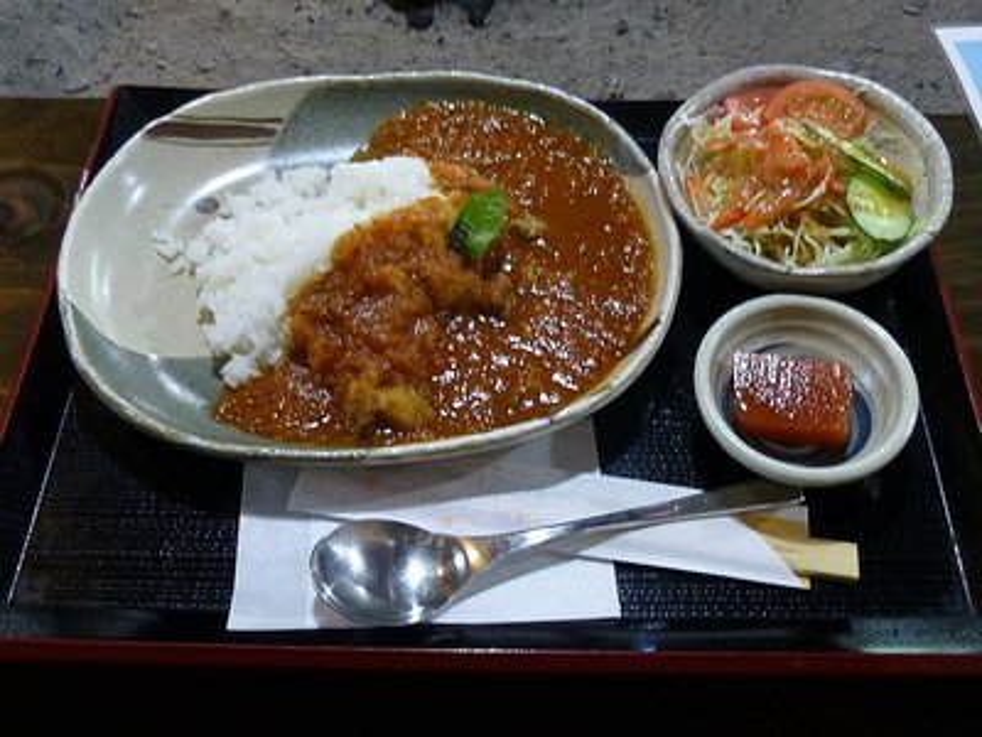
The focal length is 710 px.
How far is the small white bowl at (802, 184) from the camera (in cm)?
33.9
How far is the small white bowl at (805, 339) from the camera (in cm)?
30.0
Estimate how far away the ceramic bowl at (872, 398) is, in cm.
30.0
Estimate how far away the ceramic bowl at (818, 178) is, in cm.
33.9
